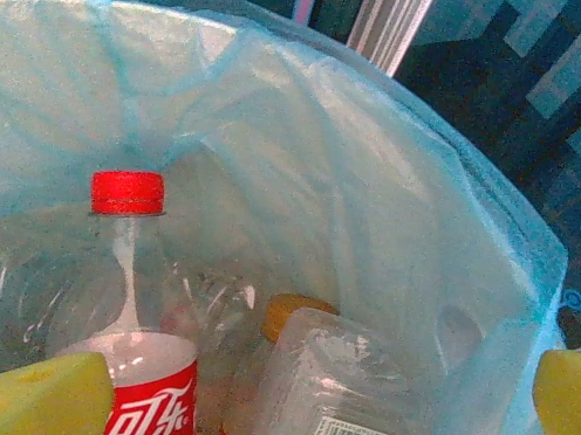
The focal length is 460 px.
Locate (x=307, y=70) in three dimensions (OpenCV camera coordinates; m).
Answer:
(0.006, -0.052, 0.160)

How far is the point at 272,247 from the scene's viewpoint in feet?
0.77

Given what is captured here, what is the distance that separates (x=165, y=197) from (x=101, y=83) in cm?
7.2

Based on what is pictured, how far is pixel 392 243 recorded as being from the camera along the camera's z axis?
0.566 ft

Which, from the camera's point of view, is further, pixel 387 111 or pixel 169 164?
pixel 169 164

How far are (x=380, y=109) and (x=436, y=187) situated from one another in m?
0.03

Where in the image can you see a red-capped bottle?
[131,305]

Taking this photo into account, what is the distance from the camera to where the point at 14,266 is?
0.693 feet

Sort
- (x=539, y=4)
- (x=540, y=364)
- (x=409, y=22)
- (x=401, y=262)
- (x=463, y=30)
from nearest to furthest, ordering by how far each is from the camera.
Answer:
(x=540, y=364)
(x=401, y=262)
(x=539, y=4)
(x=463, y=30)
(x=409, y=22)

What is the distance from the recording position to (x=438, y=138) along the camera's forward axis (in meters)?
0.15

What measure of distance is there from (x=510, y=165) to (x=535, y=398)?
298mm

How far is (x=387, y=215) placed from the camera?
0.560 feet

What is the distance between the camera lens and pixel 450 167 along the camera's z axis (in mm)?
146

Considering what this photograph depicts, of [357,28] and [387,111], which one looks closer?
[387,111]

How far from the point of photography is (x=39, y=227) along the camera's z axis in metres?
0.21

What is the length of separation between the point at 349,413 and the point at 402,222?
0.07 m

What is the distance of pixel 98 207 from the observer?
0.636 ft

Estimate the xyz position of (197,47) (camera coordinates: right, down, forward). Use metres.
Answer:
(-0.033, -0.061, 0.165)
